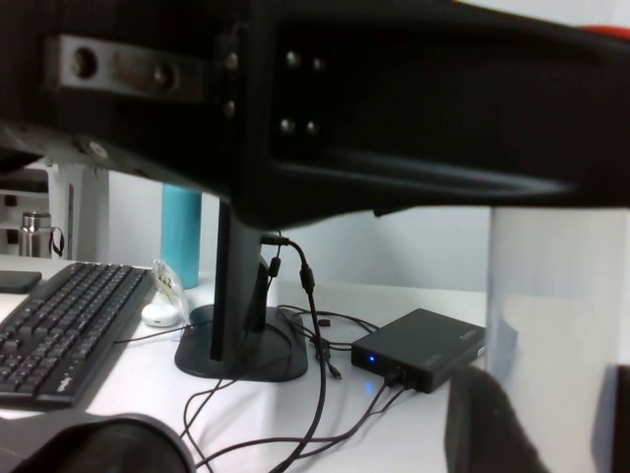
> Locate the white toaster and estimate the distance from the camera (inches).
No white toaster in view, so I can't say.
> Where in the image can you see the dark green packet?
I don't see a dark green packet.
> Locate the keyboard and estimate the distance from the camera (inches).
<59, 325>, 27 in
